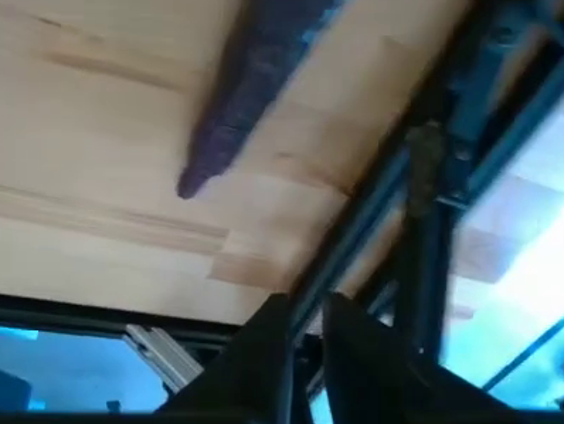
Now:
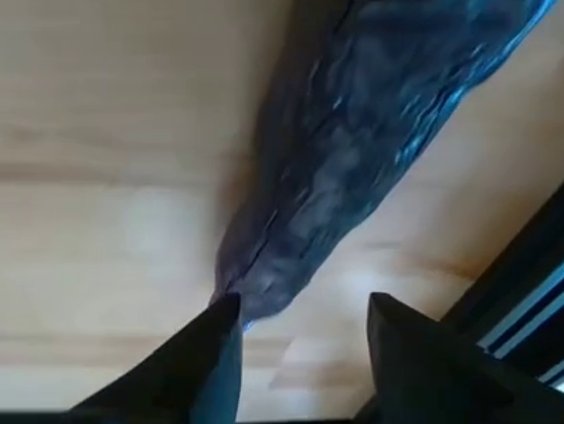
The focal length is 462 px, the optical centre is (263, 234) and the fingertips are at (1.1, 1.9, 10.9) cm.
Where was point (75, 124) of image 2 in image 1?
[126, 37]
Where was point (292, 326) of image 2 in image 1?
[228, 217]
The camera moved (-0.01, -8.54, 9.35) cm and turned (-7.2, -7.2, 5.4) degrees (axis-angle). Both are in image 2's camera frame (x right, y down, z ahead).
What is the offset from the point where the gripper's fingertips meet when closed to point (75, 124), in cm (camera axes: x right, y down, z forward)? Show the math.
Match in image 1: (126, 37)
Lens distortion: small
With the camera's turn undone = (126, 37) rotated by (7.2, 7.2, -5.4) degrees = (160, -16)
Disparity in y = -16 - 124 = -140 px
Pixels from centre = -16 - 234 = -250 px
Depth = (focal length * move down - pixels from centre * move ahead) / disparity = (462 * (-8.54) - (-250) * 9.35) / (-140) = (-3945.48 - (-2337.5)) / (-140) = -1607.98 / (-140) = 11.5 cm
Right of the camera = (x - centre x) * depth / focal length = (75 - 263) * 11.5 / 462 = -4.7 cm
Down from the camera = (y - centre y) * depth / focal length = (124 - 234) * 11.5 / 462 = -2.7 cm
From the fingertips = (right, down, depth) - fingertips = (-4.7, -2.7, 11.5) - (1.1, 1.9, 10.9) = (-5.8, -4.6, 0.6) cm
Between the fingers? no
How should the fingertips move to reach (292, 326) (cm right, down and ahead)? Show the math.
Match in image 1: (228, 217)
Lens distortion: small
With the camera's turn undone = (228, 217) rotated by (7.2, 7.2, -5.4) degrees = (282, 159)
Disparity in y = 159 - 326 = -167 px
Pixels from centre = 159 - 234 = -75 px
Depth = (focal length * move down - pixels from centre * move ahead) / disparity = (462 * (-8.54) - (-75) * 9.35) / (-167) = (-3945.48 - (-701.25)) / (-167) = -3244.23 / (-167) = 19.4 cm
Right of the camera = (x - centre x) * depth / focal length = (292 - 263) * 19.4 / 462 = 1.2 cm
Down from the camera = (y - centre y) * depth / focal length = (326 - 234) * 19.4 / 462 = 3.9 cm
From the fingertips = (right, down, depth) - fingertips = (1.2, 3.9, 19.4) - (1.1, 1.9, 10.9) = (0.1, 2.0, 8.5) cm
Between the fingers? no
